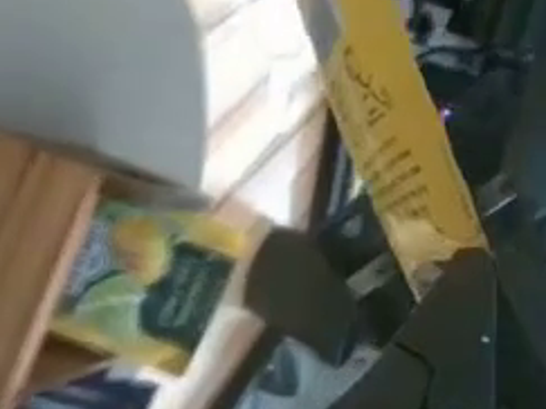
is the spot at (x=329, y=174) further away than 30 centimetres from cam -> yep
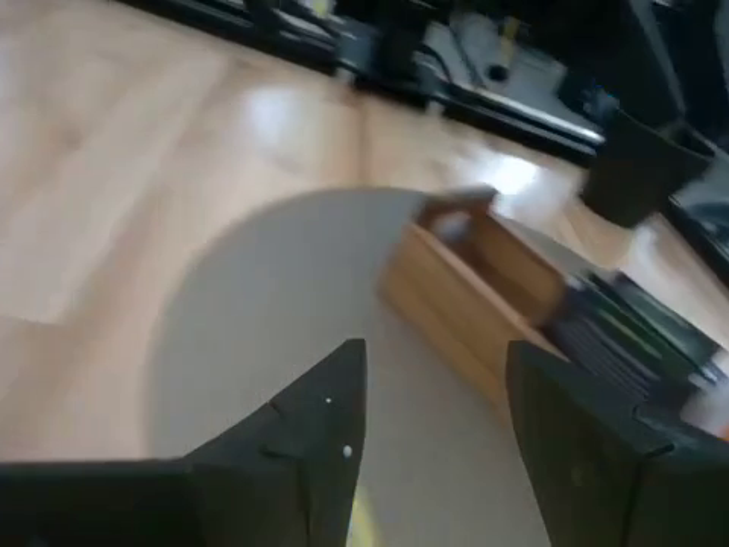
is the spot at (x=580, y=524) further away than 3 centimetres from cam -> yep
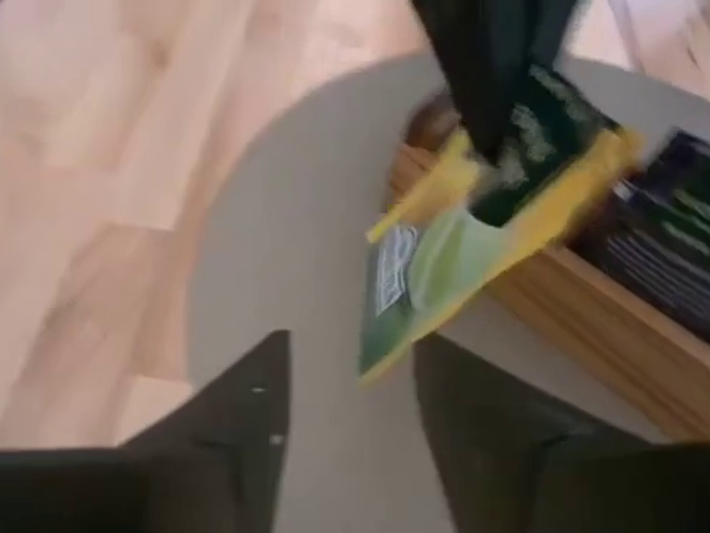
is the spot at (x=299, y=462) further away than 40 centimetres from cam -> nope
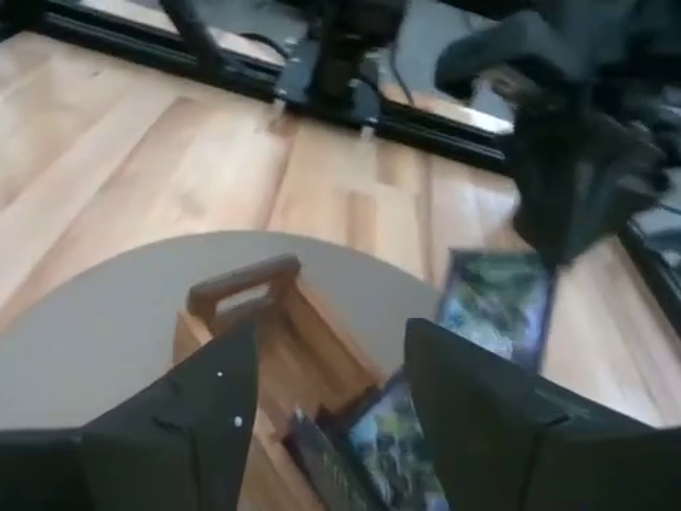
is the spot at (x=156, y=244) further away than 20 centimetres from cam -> yep
